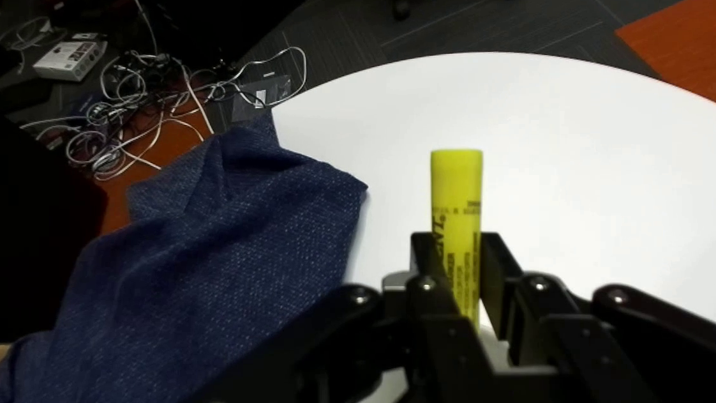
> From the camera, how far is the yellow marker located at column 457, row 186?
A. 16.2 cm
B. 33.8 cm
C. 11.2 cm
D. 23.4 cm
A. 16.2 cm
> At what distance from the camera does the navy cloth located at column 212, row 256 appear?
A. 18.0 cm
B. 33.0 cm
B. 33.0 cm
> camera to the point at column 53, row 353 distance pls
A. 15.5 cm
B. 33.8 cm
B. 33.8 cm
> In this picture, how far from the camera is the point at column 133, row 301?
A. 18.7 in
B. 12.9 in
B. 12.9 in
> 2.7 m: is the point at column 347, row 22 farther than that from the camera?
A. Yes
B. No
B. No
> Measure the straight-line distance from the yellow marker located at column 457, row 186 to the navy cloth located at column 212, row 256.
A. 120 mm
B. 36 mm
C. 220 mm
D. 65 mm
C. 220 mm
